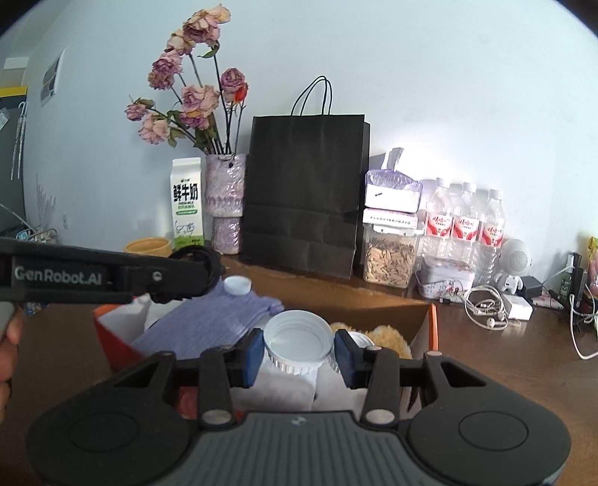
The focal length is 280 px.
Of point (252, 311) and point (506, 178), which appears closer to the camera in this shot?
point (252, 311)

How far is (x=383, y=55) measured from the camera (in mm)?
476

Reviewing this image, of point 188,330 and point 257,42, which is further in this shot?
point 257,42

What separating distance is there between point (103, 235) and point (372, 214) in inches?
46.32

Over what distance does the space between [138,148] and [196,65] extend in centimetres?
37.1

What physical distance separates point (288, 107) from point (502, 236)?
0.575m

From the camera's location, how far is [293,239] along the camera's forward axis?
58.4 cm

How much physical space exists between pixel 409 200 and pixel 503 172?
0.273 metres

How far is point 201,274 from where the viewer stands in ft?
0.531

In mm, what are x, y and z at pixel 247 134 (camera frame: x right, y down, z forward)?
(-135, -349, 652)

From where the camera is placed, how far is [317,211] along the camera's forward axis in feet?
1.800

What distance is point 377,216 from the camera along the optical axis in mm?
466

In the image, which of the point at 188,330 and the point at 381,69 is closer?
the point at 188,330

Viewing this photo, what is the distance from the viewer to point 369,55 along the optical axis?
0.486m

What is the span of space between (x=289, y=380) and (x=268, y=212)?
45.5 centimetres

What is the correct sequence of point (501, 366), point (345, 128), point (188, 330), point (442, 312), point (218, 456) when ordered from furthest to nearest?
point (345, 128)
point (442, 312)
point (501, 366)
point (188, 330)
point (218, 456)

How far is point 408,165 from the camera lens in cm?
54.9

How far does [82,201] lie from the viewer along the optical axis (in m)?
1.051

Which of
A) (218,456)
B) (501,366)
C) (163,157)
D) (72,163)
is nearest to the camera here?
(218,456)

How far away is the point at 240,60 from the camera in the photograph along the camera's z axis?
23.19 inches

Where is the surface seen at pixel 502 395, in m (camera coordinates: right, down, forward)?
(0.054, 0.033, 0.054)

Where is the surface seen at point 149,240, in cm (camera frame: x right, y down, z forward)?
(-29.9, -5.7, 49.6)

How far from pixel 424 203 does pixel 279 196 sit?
311 mm
